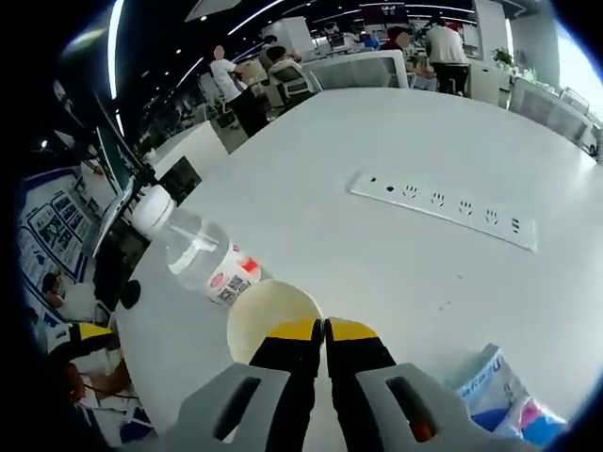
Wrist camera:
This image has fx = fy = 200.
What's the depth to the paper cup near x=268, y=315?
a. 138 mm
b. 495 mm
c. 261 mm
a
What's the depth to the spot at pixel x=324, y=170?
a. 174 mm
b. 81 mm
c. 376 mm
c
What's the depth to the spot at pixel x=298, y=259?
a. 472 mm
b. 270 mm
b
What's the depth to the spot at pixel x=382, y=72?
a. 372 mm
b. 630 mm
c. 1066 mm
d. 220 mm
b
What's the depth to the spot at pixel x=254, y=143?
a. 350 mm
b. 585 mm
b
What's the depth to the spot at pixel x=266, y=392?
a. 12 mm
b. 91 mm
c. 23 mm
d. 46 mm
d
